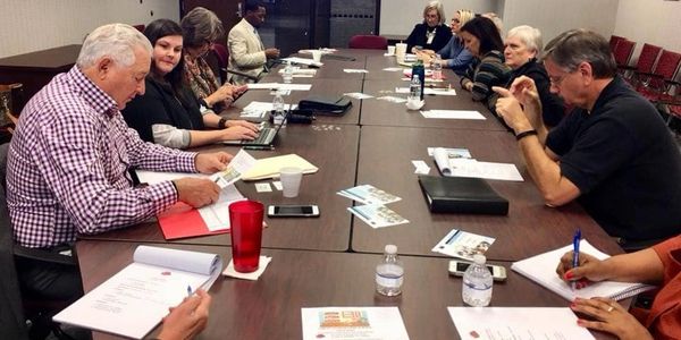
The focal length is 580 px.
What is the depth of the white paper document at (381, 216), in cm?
185.0
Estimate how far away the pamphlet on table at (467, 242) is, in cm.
166.4
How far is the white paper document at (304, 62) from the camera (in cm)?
543.4
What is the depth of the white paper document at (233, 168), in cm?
203.7
